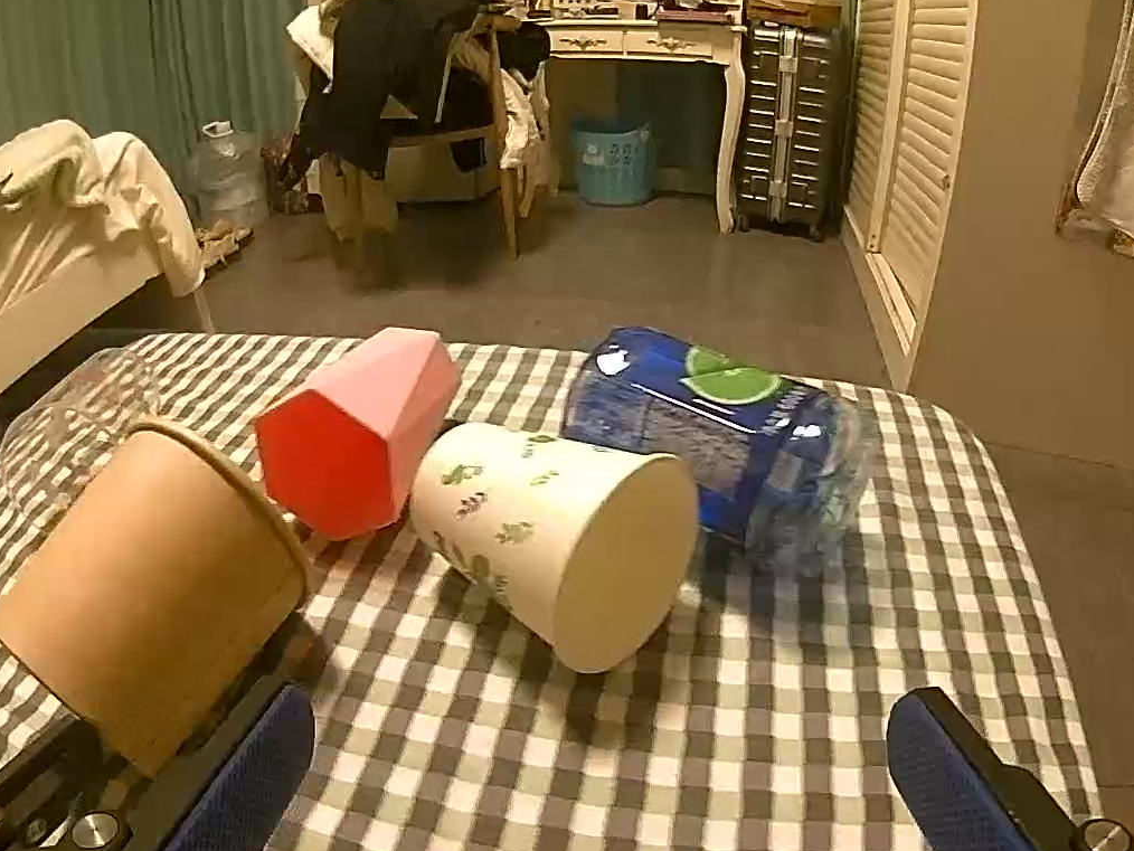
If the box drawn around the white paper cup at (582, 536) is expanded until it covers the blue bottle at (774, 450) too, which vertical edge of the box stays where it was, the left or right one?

left

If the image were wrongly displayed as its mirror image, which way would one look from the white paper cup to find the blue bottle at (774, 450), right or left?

left

